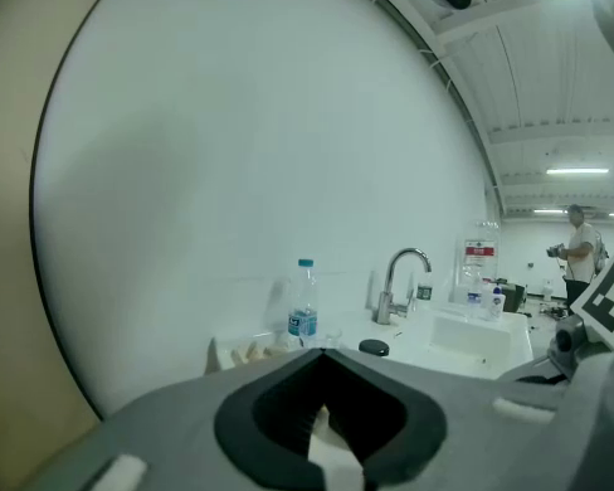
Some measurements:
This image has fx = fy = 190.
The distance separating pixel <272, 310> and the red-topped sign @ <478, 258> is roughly 1399 millimeters.
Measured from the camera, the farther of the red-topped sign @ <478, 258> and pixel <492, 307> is the red-topped sign @ <478, 258>.
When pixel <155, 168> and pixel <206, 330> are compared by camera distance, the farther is pixel <206, 330>.
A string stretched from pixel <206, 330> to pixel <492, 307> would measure 1013 millimeters.
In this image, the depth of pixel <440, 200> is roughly 1004 millimeters.
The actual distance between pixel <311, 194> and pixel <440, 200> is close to 979 millimeters.
